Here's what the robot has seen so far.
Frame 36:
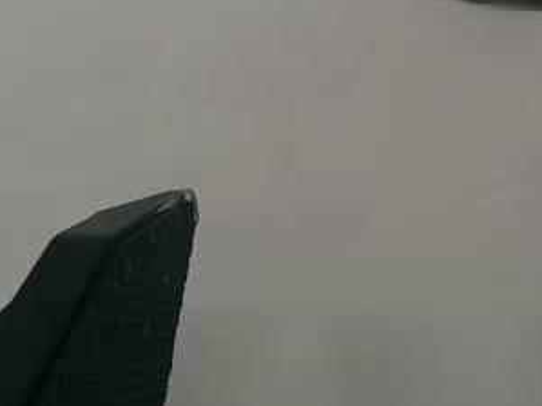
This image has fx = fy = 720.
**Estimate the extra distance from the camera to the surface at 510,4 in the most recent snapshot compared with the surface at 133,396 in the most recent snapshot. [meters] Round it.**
0.13

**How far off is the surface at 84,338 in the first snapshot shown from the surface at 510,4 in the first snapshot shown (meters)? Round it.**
0.19

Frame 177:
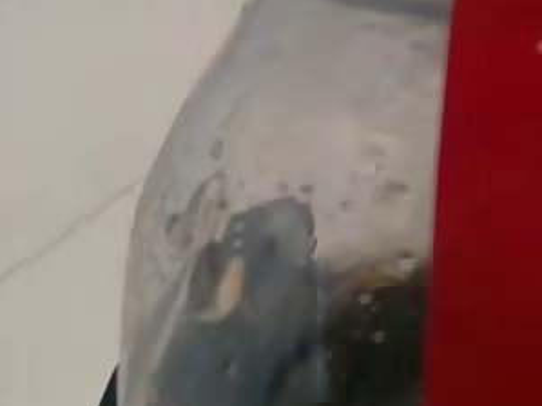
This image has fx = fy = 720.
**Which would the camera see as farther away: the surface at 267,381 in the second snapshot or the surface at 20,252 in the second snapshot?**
surface at 20,252 in the second snapshot

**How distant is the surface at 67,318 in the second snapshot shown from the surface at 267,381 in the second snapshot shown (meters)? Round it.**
0.23

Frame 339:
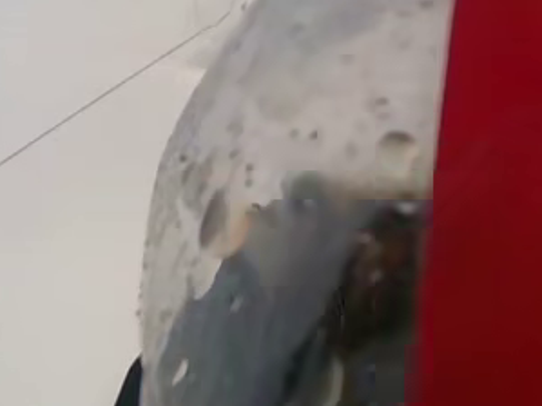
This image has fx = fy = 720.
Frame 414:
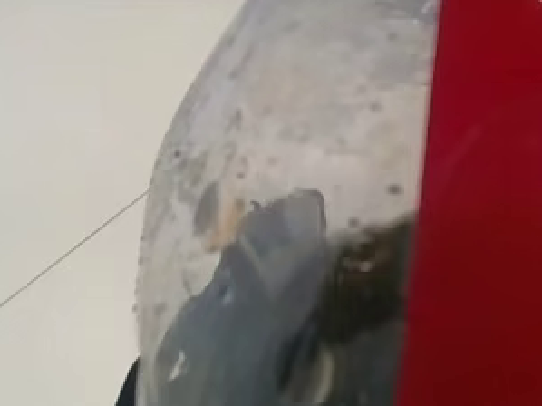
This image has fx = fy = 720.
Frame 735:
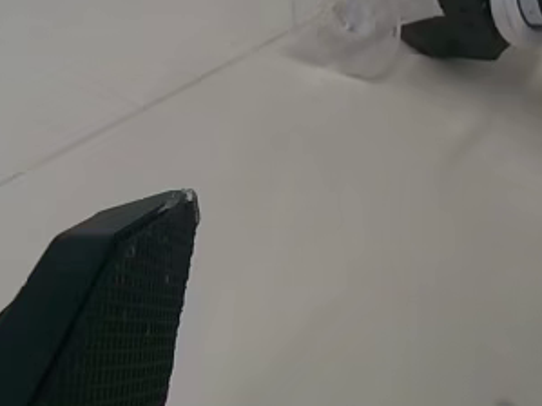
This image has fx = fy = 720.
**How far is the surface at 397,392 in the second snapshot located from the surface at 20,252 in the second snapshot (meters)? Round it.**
0.28

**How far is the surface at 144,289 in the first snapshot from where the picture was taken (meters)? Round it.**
0.08

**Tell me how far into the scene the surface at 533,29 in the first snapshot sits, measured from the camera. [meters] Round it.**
0.21

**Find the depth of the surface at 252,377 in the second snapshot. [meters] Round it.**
0.07

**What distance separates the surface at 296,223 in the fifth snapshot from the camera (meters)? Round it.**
0.32

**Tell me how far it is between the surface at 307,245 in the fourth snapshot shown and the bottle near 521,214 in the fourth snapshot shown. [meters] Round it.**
0.02

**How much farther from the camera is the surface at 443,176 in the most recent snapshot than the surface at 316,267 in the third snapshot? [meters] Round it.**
0.27

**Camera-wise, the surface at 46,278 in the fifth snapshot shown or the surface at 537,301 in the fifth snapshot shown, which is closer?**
surface at 46,278 in the fifth snapshot shown

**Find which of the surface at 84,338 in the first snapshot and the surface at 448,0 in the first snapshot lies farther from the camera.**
surface at 448,0 in the first snapshot

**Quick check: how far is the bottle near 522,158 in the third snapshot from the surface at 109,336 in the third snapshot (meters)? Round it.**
0.21

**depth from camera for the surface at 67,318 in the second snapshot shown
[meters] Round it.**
0.29

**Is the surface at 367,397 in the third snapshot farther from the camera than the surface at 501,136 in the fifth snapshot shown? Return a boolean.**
False

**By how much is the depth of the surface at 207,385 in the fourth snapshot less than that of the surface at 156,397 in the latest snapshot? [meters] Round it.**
0.02

